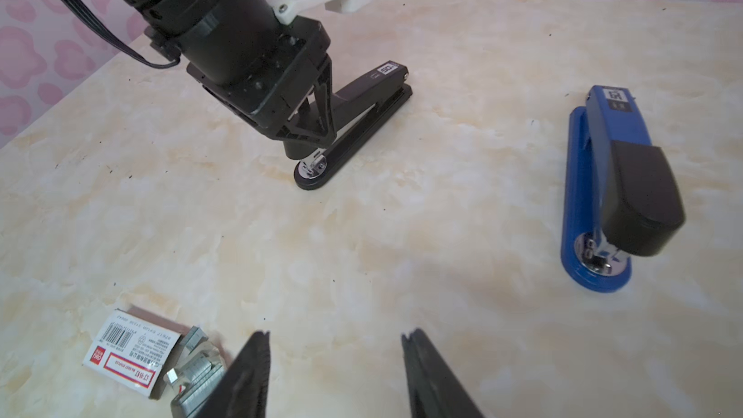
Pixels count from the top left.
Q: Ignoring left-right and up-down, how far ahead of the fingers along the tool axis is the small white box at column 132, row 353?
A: 85 millimetres
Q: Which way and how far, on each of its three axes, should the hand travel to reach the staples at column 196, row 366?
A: left by 99 millimetres, down by 130 millimetres, forward by 78 millimetres
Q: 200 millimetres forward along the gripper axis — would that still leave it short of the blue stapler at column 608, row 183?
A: no
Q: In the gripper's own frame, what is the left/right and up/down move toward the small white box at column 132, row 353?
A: left by 148 millimetres, down by 125 millimetres
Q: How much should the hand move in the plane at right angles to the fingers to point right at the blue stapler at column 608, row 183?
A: right by 166 millimetres, up by 1 millimetre
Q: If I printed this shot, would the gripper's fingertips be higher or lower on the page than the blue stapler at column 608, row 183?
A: lower
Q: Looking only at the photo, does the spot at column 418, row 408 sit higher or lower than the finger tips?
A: lower
